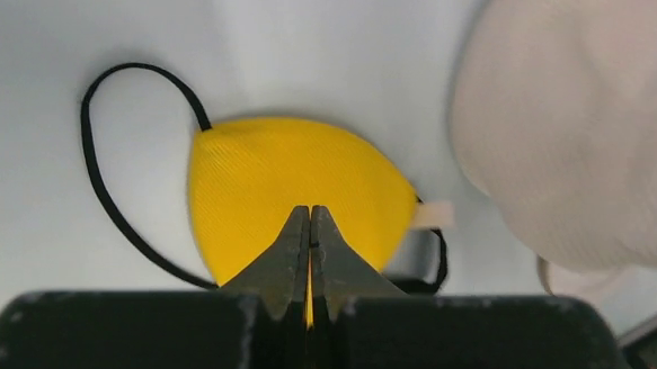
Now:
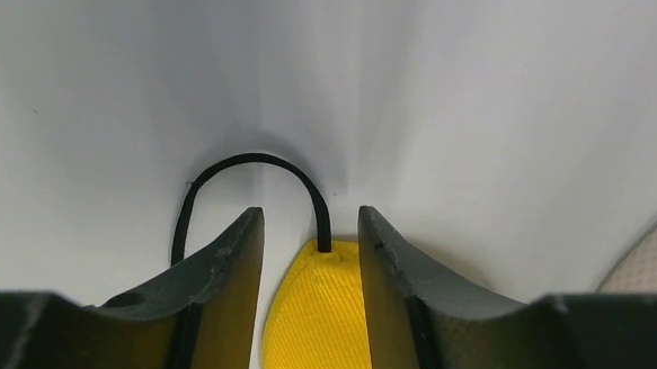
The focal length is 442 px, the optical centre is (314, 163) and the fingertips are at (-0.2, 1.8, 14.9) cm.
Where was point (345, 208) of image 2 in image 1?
[210, 95]
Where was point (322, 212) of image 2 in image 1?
[195, 102]
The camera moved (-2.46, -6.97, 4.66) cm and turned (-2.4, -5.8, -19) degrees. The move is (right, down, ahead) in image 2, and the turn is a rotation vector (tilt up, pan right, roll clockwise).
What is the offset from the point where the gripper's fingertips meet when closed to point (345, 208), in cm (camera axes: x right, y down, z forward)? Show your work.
Match in image 1: (210, 95)
Lens distortion: small
Without the rotation = (210, 95) rotated by (2.4, 5.8, 19) degrees = (285, 55)
Parallax in y = 55 - 208 = -153 px
Pixels from centre = 55 - 163 = -108 px
Depth = (focal length · move down - pixels from centre · move ahead) / parallax = (442 · (-6.97) - (-108) · 4.66) / (-153) = (-3080.74 - (-503.28)) / (-153) = -2577.46 / (-153) = 16.8 cm
Right of the camera = (x - centre x) · depth / focal length = (345 - 314) · 16.8 / 442 = 1.2 cm
Down from the camera = (y - centre y) · depth / focal length = (208 - 163) · 16.8 / 442 = 1.7 cm
Offset = (right, down, depth) - fingertips = (1.2, 1.7, 16.8) - (-0.2, 1.8, 14.9) = (1.4, -0.1, 1.9) cm
If I closed now, would that point be between the fingertips? maybe
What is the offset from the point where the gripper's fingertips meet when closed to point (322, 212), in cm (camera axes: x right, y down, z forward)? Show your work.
Match in image 1: (195, 102)
Lens distortion: small
Without the rotation = (195, 102) rotated by (2.4, 5.8, 19) degrees = (269, 57)
Parallax in y = 57 - 212 = -155 px
Pixels from centre = 57 - 163 = -106 px
Depth = (focal length · move down - pixels from centre · move ahead) / parallax = (442 · (-6.97) - (-106) · 4.66) / (-155) = (-3080.74 - (-493.96)) / (-155) = -2586.78 / (-155) = 16.7 cm
Right of the camera = (x - centre x) · depth / focal length = (322 - 314) · 16.7 / 442 = 0.3 cm
Down from the camera = (y - centre y) · depth / focal length = (212 - 163) · 16.7 / 442 = 1.9 cm
Offset = (right, down, depth) - fingertips = (0.3, 1.9, 16.7) - (-0.2, 1.8, 14.9) = (0.5, 0.1, 1.8) cm
If I closed now, would that point be between the fingertips? maybe
